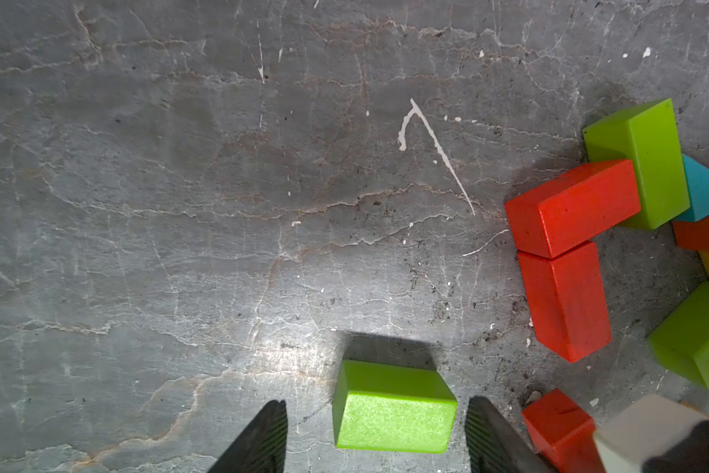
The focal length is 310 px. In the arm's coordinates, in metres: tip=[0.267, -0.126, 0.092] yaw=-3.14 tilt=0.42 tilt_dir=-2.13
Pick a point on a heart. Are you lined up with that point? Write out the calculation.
Heart: at (570, 211)
Where the gripper would land: (344, 327)
Gap right in the picture ≈ 0.114 m
Gap up in the picture ≈ 0.060 m
Picture right, in the arm's axes = (cos(yaw), sin(yaw)) = (cos(-3.14), sin(-3.14)) = (-1.000, -0.002)
Picture up, in the arm's axes = (-sin(yaw), cos(yaw)) = (0.002, -1.000)
Move = gap right × picture right + gap up × picture up = 0.114 × (-1.000, -0.002) + 0.060 × (0.002, -1.000) = (-0.114, -0.060) m
Goal = tip + move = (0.267, -0.126) + (-0.114, -0.060) = (0.153, -0.186) m
Distance to move = √((-0.114)² + (-0.060)²) = 0.129 m
Lined up (within 0.02 m)? 0.129 ≥ 0.02, so no
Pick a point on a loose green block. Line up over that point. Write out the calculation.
Loose green block: at (394, 414)
Where the gripper would land: (344, 327)
Gap right in the picture ≈ 0.021 m
Gap up in the picture ≈ -0.034 m
Picture right, in the arm's axes = (cos(yaw), sin(yaw)) = (cos(-3.14), sin(-3.14)) = (-1.000, -0.002)
Picture up, in the arm's axes = (-sin(yaw), cos(yaw)) = (0.002, -1.000)
Move = gap right × picture right + gap up × picture up = 0.021 × (-1.000, -0.002) + (-0.034) × (0.002, -1.000) = (-0.021, 0.034) m
Goal = tip + move = (0.267, -0.126) + (-0.021, 0.034) = (0.246, -0.092) m
Distance to move = √((-0.021)² + 0.034²) = 0.040 m
Lined up to begin with (within 0.02 m)? 0.040 ≥ 0.02, so no
